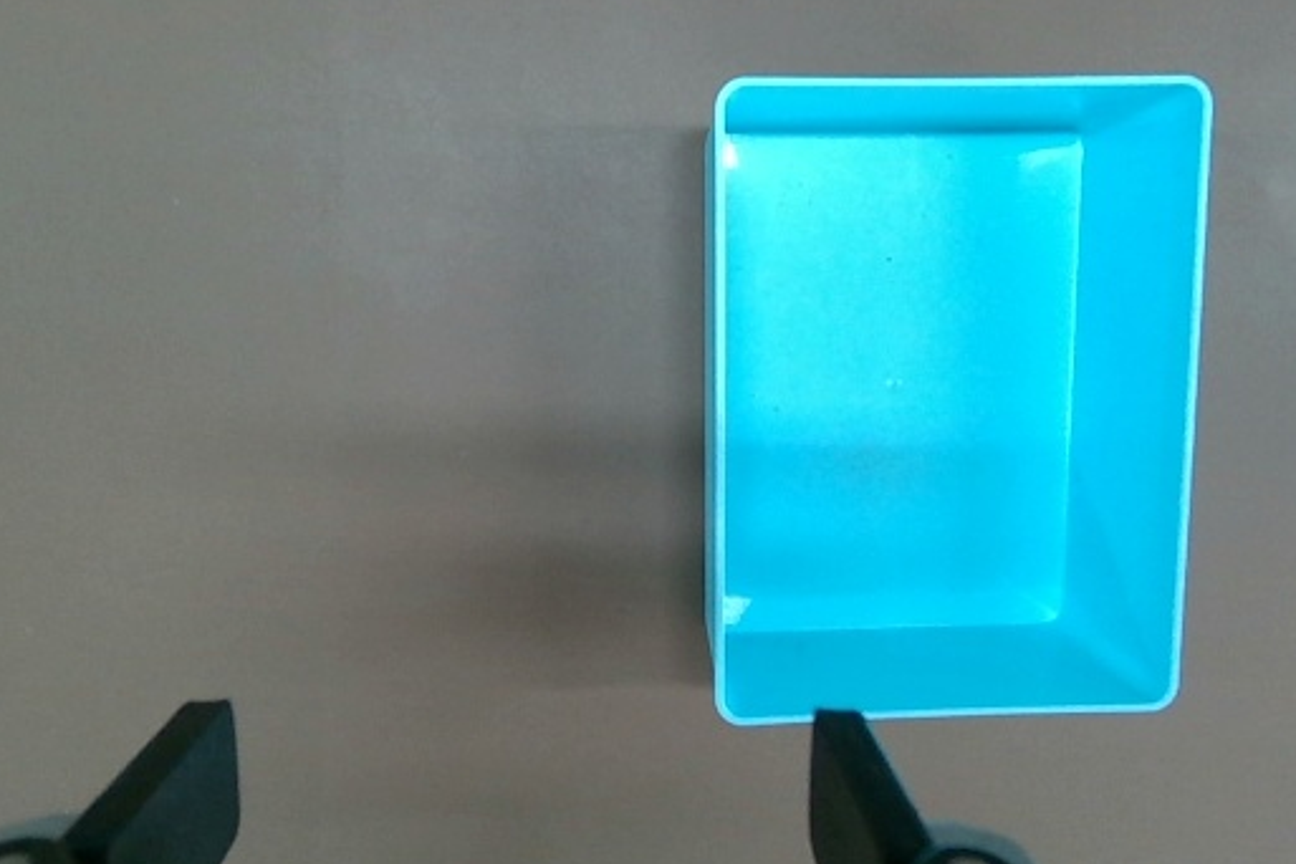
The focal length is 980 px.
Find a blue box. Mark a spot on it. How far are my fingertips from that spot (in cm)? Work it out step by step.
Where the fingertips would meet: pixel (532, 733), depth ≈ 16.4 cm
Blue box: pixel (958, 261), depth ≈ 57.3 cm
Forward = object depth − fingertip depth = 57.3 − 16.4 = 40.9 cm
Right of the fingertips ≈ 22.3 cm
Down from the fingertips ≈ -12.8 cm
Total distance = √(forward² + right² + down²) = √(40.9² + 22.3² + (-12.8)²) = 48.3 cm
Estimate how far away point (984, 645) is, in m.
0.57
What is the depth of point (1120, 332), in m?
0.54
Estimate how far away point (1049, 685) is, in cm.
52.1
